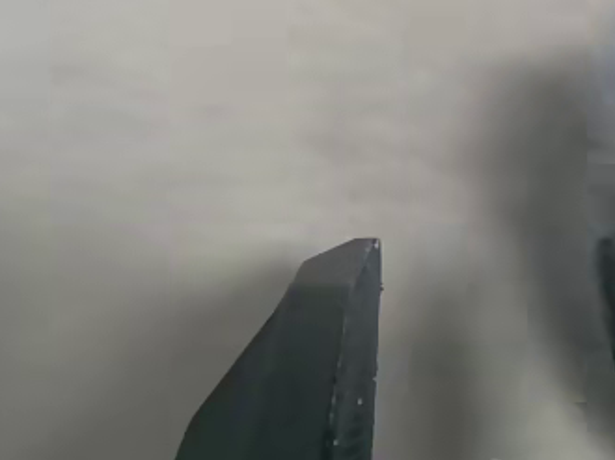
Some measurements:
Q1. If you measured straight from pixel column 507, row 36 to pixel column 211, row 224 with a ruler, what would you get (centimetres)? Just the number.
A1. 8.0

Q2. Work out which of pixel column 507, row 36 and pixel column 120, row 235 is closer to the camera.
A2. pixel column 120, row 235

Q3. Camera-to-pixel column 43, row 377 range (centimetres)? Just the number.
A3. 9.5

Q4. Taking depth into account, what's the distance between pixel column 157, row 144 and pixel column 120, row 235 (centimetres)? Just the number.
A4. 1.8

